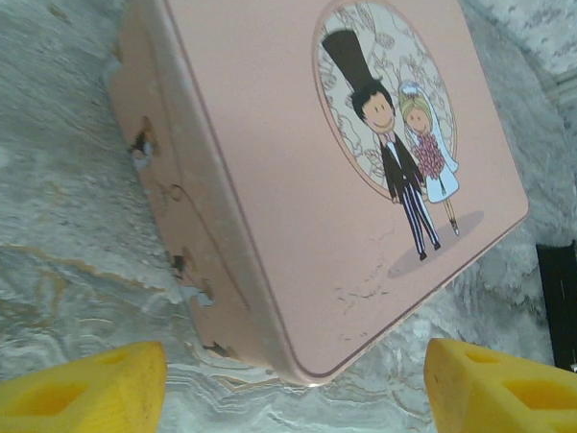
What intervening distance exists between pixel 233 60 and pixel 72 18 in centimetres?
11.4

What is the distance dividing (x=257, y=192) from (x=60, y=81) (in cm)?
12.6

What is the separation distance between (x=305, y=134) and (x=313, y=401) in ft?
0.558

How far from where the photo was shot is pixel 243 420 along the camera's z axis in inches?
8.13

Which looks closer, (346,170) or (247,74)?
(247,74)

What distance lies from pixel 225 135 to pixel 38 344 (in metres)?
0.122

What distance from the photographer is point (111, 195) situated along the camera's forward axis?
189mm

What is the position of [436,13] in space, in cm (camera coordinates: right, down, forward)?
(9.9, -13.6, 25.1)

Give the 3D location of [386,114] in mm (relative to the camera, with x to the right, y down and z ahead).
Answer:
(51, -53, 195)

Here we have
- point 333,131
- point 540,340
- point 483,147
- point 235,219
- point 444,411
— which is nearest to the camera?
point 444,411

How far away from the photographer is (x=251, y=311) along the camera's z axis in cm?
14.4

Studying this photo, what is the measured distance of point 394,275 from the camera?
6.89 inches

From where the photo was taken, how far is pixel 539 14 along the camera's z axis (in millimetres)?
570

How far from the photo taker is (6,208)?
0.162m

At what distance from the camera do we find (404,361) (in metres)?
0.293

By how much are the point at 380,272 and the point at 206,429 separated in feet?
0.403

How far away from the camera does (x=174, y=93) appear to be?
14.0 cm

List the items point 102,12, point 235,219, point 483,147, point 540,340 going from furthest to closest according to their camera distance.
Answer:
point 540,340 → point 483,147 → point 102,12 → point 235,219

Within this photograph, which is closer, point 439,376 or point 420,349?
point 439,376

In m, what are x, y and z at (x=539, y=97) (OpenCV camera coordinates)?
(0.398, -0.189, 0.593)

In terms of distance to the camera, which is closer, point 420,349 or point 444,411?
point 444,411

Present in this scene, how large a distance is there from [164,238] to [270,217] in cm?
8.0

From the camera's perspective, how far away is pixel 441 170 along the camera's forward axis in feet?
0.709
